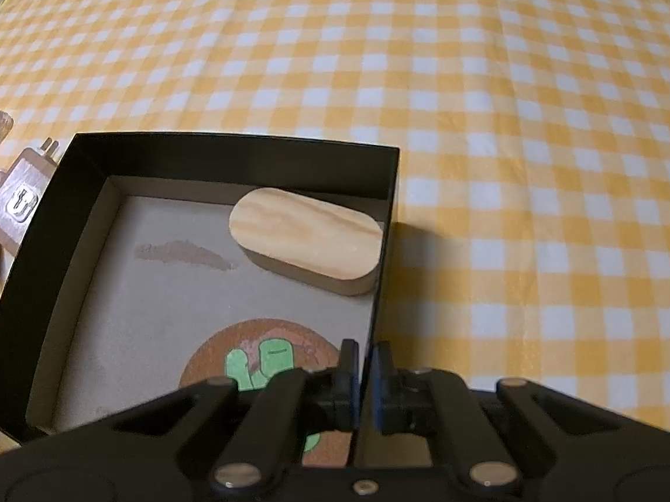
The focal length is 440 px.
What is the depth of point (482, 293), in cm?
23.3
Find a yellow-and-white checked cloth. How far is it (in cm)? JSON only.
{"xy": [592, 236], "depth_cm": 24.6}
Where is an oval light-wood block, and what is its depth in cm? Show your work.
Position in the image: (322, 244)
Edges: (292, 277), (318, 200)
Size in pixels = sqrt((318 - 292)^2 + (277 - 200)^2) = 81 px
Real size: about 4.3 cm
Depth = focal length * real size / size in pixels = 440 * 4.3 / 81 = 23.4 cm
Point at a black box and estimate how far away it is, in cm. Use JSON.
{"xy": [75, 296], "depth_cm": 22.9}
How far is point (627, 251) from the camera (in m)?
0.24
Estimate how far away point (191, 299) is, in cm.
23.7
